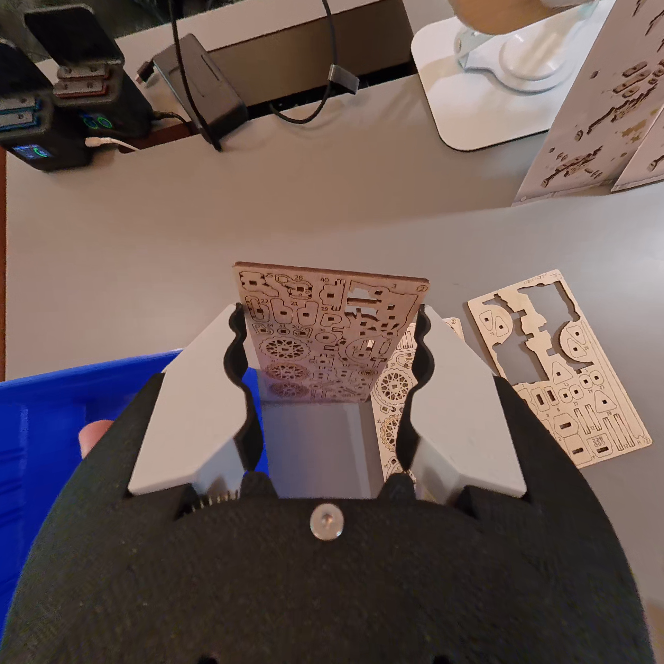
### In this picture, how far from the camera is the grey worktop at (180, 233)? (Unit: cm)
Roughly 31.3 cm

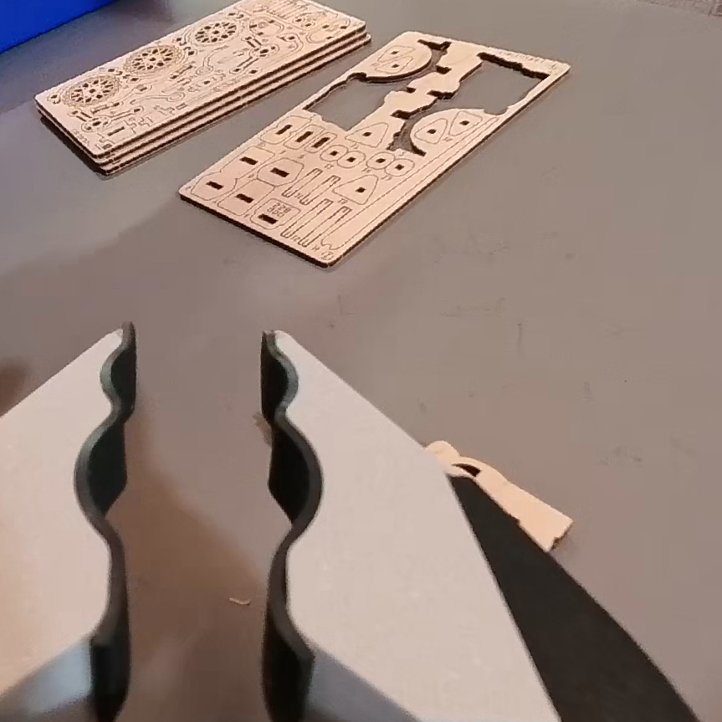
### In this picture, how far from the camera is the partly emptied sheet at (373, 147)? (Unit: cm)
Roughly 30.9 cm

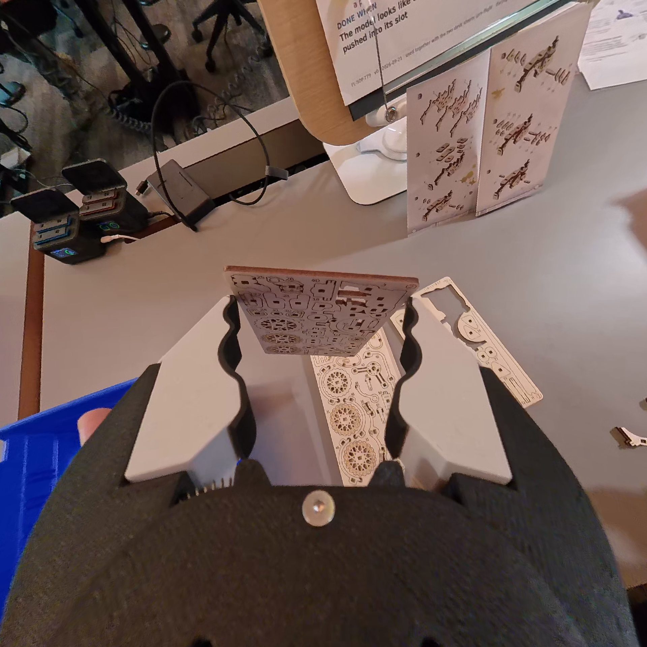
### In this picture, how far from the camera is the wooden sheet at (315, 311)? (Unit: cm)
Roughly 15.6 cm

